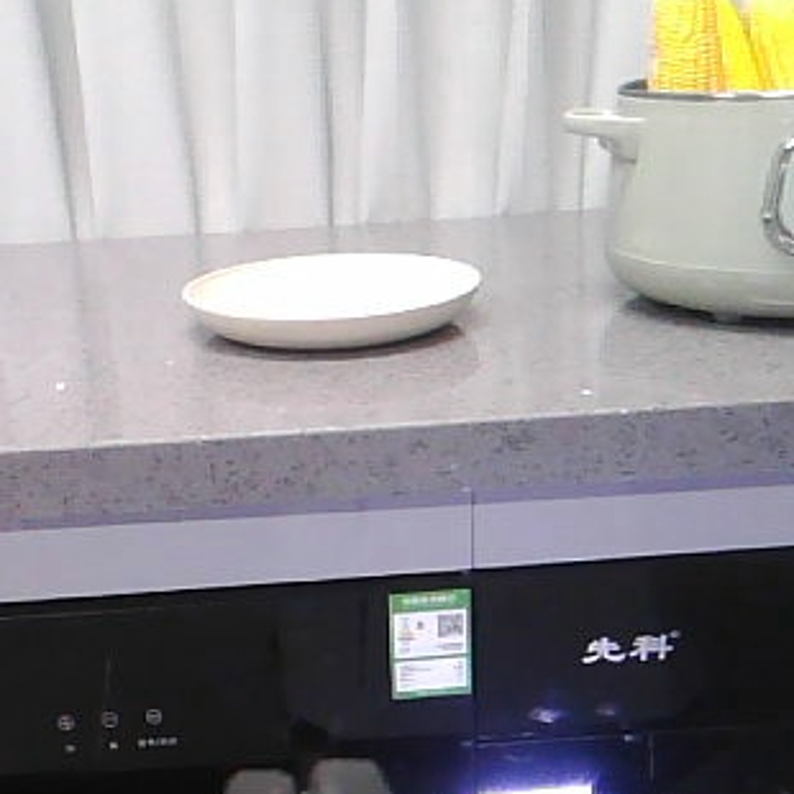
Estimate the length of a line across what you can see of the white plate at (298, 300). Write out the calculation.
True size ≈ 19.0 cm
Edges: (185, 300), (469, 300)
Size in the image = 469 - 185 = 284 px
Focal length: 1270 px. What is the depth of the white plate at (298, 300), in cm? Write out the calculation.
Depth = focal length · true size / size in the image = 1270 · 19.0 / 284 = 85.0 cm
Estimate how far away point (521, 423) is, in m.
0.644
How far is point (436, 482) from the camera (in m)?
0.657
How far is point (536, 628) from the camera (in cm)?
70.3
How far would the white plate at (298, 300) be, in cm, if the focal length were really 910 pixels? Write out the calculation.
Depth = focal length · true size / size in the image = 910 · 19.0 / 284 = 60.9 cm
